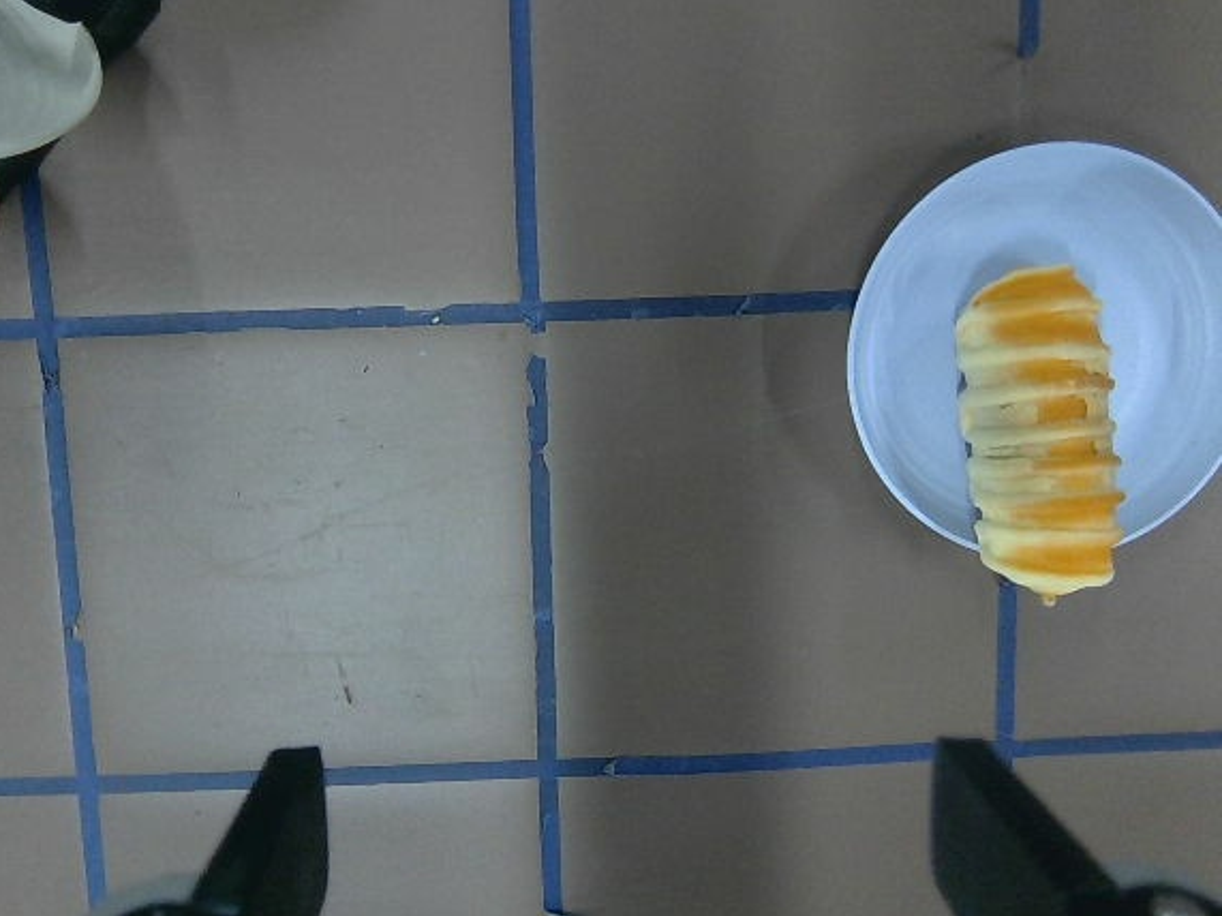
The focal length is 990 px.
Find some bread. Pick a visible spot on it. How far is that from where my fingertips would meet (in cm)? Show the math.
Where the fingertips would meet: at (619, 766), depth ≈ 16.0 cm
Bread: at (1047, 497), depth ≈ 44.6 cm
Ahead = object depth - fingertip depth = 44.6 - 16.0 = 28.6 cm
Right of the fingertips ≈ 21.4 cm
Down from the fingertips ≈ -1.8 cm
Total distance = √(ahead² + right² + down²) = √(28.6² + 21.4² + (-1.8)²) = 35.8 cm
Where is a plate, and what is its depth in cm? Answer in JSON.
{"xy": [1096, 208], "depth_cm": 48.2}
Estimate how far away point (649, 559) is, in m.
0.508
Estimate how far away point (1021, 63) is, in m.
0.480
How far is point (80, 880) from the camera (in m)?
0.525
